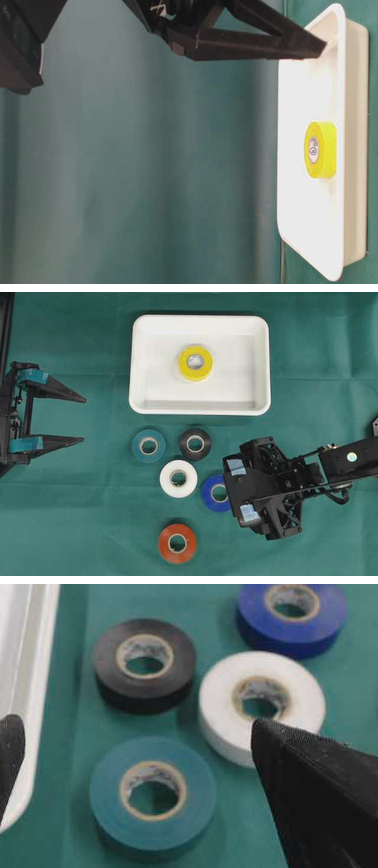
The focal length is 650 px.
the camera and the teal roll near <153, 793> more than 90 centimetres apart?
nope

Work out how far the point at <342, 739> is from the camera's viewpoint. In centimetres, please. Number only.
41.7

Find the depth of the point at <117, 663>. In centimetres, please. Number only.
41.6

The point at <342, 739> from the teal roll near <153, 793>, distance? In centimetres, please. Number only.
12.5

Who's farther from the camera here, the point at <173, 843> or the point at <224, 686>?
point at <224, 686>

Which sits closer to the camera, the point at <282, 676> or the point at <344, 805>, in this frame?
point at <344, 805>

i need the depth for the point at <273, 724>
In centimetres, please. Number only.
15.5

